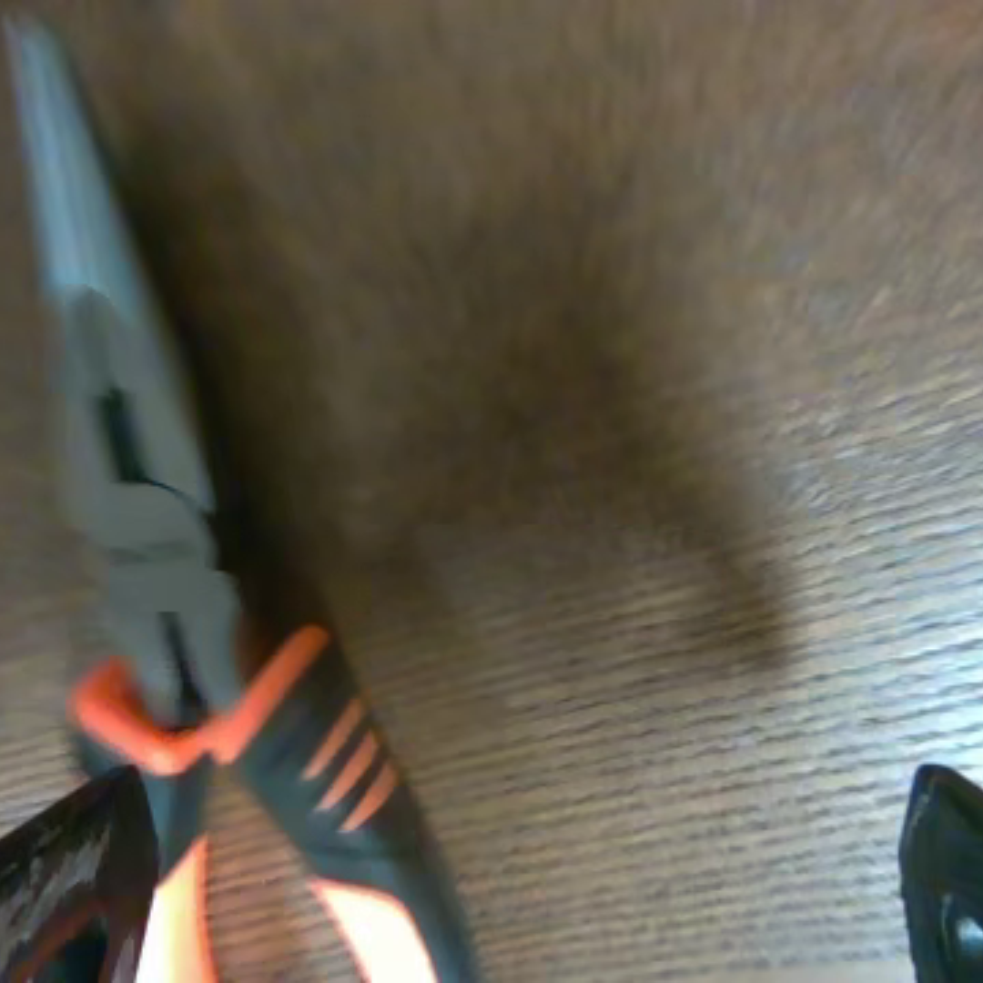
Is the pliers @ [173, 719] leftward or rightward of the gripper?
left
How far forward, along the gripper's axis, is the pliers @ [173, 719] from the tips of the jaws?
1.5 centimeters
